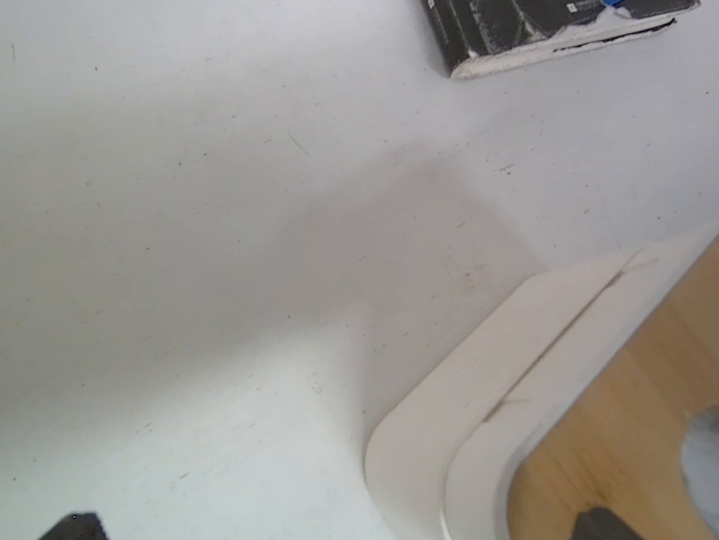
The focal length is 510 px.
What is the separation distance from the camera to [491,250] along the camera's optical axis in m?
0.22

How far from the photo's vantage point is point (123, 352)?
0.17 meters

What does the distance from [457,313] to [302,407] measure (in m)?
0.07

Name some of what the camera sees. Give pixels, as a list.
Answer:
- tissue box [418, 411]

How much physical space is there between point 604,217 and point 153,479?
0.22 metres

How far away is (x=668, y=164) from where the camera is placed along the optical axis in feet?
0.87

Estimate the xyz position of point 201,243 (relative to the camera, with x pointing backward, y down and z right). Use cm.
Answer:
(-18.3, -0.9, -5.8)

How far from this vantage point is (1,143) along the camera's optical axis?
0.17 metres

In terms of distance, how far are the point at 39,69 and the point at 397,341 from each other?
161mm

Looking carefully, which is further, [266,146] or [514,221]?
[514,221]

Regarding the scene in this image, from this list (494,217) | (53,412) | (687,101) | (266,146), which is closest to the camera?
(53,412)

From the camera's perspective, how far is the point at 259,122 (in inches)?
7.79

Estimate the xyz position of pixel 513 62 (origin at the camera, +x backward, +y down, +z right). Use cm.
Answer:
(-23.5, -9.1, 7.1)

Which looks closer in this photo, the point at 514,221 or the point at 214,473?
the point at 214,473

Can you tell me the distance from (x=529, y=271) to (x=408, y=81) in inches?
3.75

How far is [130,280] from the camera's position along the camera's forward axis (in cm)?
17.3

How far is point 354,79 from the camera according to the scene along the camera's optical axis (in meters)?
0.21

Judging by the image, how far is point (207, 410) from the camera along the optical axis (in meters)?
0.17
